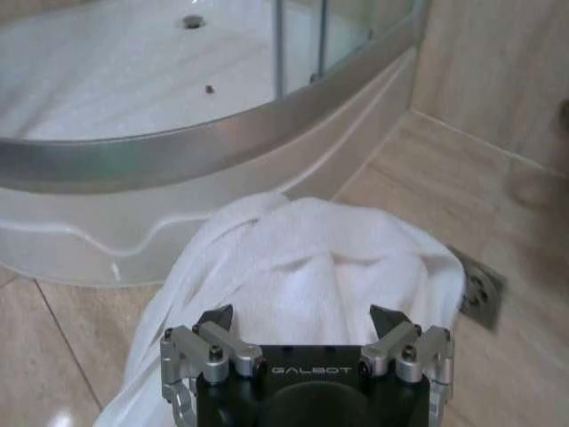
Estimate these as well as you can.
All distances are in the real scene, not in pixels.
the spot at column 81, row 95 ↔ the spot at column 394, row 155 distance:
78 cm
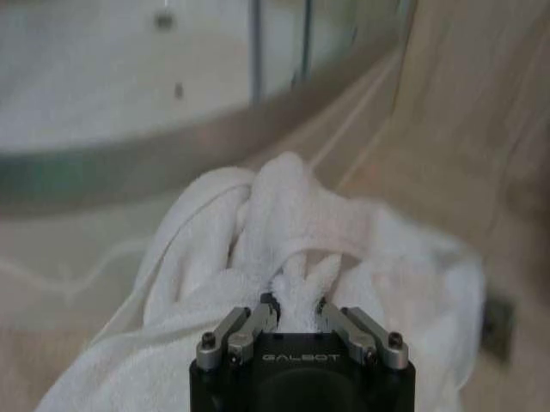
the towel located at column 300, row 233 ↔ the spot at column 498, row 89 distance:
66 cm
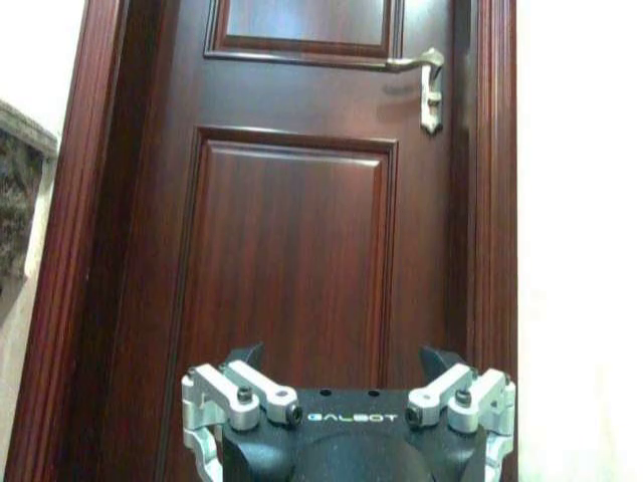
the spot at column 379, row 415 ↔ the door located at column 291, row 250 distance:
58 cm
